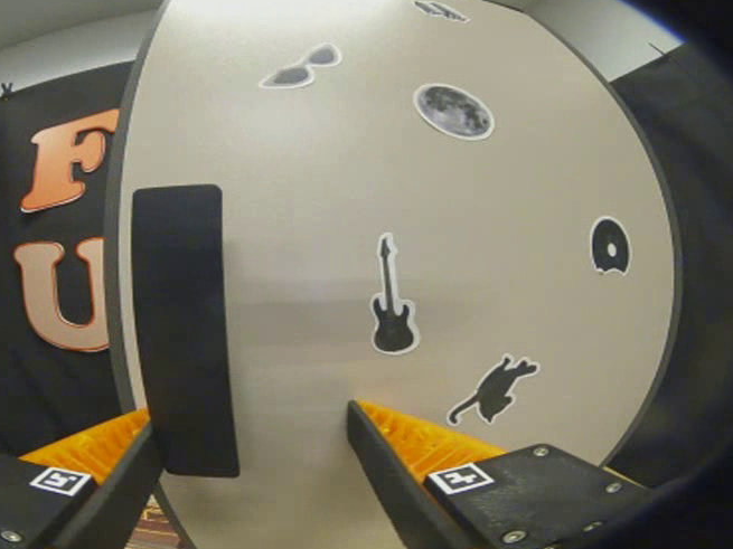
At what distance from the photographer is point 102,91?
490mm

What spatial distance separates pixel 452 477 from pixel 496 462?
0.02 meters

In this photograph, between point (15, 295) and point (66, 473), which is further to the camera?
point (15, 295)

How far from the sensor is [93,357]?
50.5cm

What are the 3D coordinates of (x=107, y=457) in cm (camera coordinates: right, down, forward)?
(-7.8, 7.1, 7.0)

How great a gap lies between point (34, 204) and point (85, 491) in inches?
31.10

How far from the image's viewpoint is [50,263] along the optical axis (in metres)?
0.45

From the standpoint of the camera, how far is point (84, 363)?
49.1cm

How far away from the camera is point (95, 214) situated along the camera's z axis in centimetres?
49.8

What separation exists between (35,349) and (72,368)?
4.48 inches

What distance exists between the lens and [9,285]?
0.43 metres

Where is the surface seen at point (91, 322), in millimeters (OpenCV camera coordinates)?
(-532, 108, 498)

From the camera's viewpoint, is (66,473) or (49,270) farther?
(49,270)

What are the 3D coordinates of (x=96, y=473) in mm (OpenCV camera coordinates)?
(-74, 71, 58)

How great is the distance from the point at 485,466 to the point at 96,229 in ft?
2.36

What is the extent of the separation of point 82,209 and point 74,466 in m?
0.68

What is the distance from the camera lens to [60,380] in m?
0.45

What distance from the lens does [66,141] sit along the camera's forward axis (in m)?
0.46

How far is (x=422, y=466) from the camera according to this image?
0.09 metres

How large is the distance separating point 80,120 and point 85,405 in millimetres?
750
